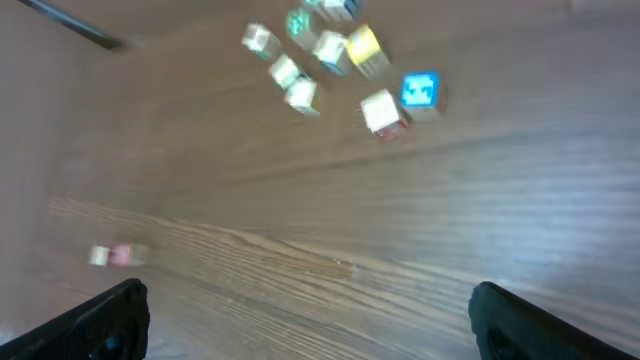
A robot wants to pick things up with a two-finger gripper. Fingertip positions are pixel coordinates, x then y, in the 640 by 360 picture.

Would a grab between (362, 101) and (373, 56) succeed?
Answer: No

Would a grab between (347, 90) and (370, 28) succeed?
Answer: Yes

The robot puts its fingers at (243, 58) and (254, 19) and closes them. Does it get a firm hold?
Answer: No

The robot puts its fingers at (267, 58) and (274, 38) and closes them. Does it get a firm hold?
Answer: No

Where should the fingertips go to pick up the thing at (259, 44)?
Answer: [[261, 72], [280, 24]]

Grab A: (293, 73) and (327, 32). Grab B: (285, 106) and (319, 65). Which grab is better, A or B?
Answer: B

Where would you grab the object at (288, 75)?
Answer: [[290, 110], [319, 67]]

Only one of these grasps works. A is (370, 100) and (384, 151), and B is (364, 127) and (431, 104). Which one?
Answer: A

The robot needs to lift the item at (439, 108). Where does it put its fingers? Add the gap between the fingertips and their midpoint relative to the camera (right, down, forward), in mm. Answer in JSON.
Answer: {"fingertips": [[369, 131], [454, 89]], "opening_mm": 88, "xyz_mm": [89, -64, 313]}

